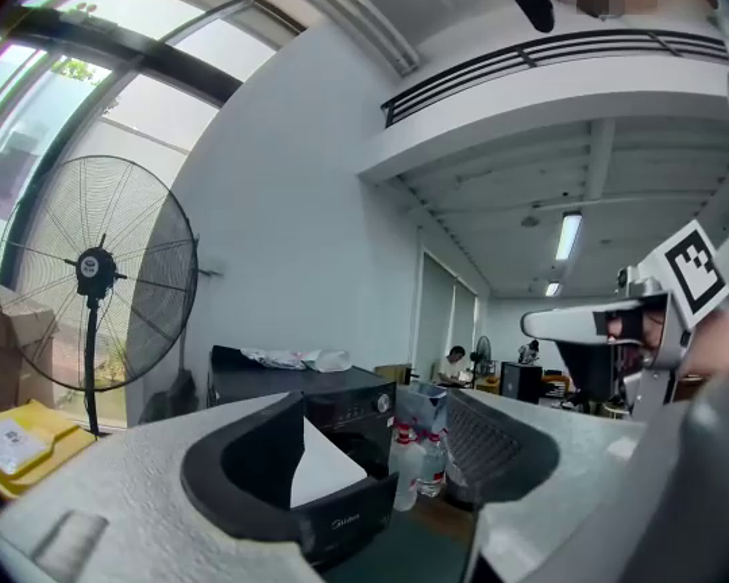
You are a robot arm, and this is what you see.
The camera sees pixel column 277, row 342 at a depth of 119.5 centimetres.
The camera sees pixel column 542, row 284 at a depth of 390.0 centimetres.
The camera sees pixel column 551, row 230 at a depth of 213.4 centimetres.
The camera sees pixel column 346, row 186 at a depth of 162.8 centimetres.
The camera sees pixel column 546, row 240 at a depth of 240.3 centimetres.
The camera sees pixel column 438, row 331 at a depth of 316.7 centimetres.
